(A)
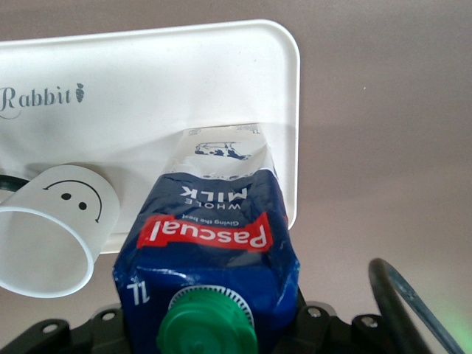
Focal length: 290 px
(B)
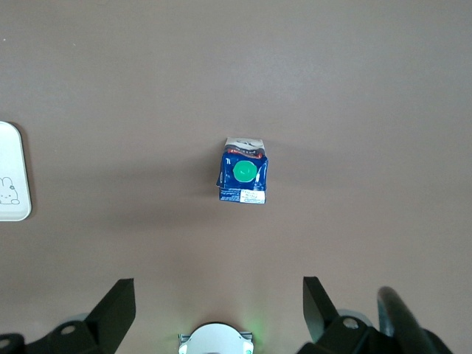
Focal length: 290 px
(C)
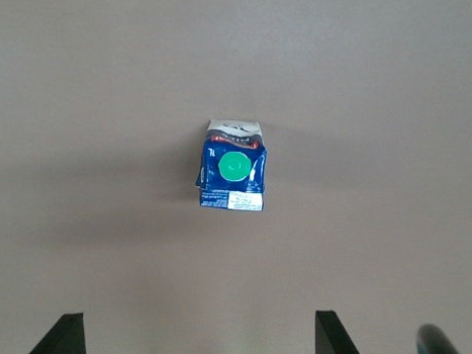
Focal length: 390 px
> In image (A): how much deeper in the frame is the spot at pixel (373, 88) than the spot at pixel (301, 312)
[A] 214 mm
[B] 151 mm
B
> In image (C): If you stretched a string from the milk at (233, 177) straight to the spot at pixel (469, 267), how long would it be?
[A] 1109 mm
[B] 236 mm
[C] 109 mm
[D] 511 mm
D
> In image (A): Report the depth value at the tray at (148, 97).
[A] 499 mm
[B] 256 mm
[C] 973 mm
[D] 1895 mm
B
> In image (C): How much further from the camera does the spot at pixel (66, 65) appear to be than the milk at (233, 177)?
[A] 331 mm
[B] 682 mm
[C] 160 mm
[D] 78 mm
C
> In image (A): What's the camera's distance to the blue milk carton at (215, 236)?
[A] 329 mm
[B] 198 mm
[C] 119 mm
C
